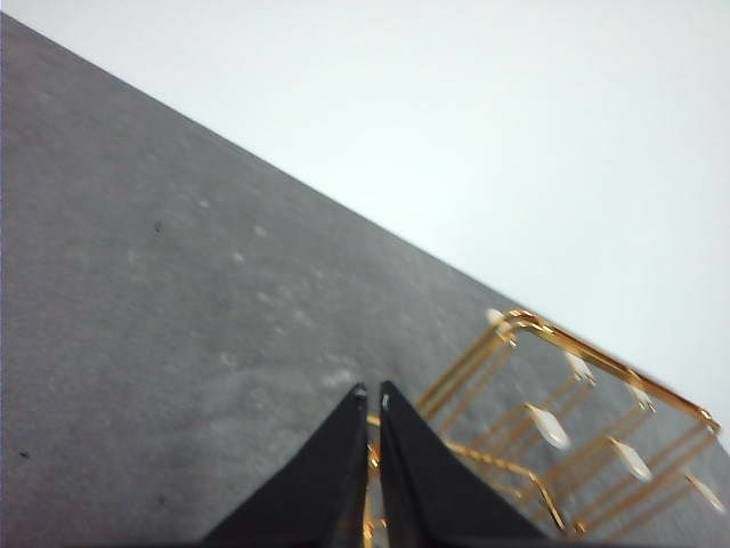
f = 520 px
camera depth of point (710, 87): 751 mm
camera depth of the grey table near (171, 319): 396 mm
camera depth of point (270, 268): 532 mm
camera depth of the gold cupholder near (569, 399): 733 mm
camera depth of point (67, 130): 505 mm
